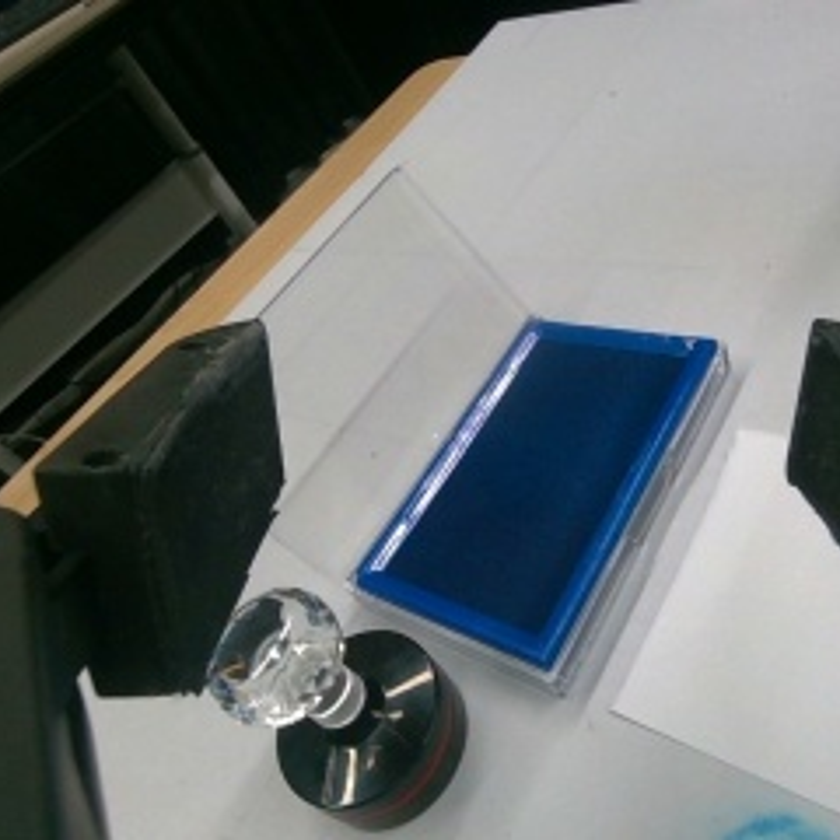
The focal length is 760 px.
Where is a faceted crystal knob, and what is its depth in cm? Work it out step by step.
Position in the image: (281, 680)
Edges: (287, 589), (287, 722)
Apparent size = 722 - 589 = 133 px
True size ≈ 3.1 cm
Distance from the camera = focal length * true size / apparent size = 760 * 3.1 / 133 = 17.7 cm
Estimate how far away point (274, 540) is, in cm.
31.9
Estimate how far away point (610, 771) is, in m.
0.207
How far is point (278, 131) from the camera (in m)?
2.098
